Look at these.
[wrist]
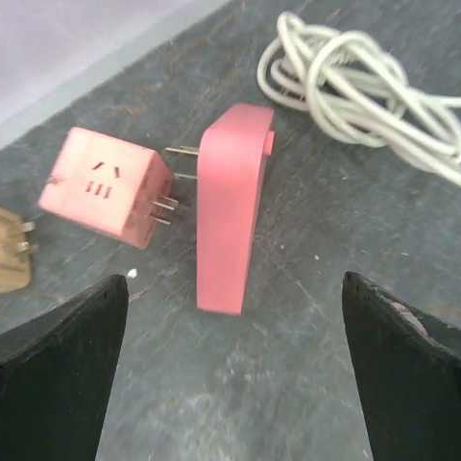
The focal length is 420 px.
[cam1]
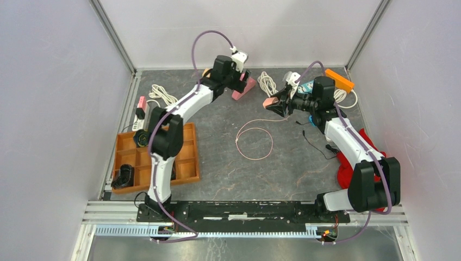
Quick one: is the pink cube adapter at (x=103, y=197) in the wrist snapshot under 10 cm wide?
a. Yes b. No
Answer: a
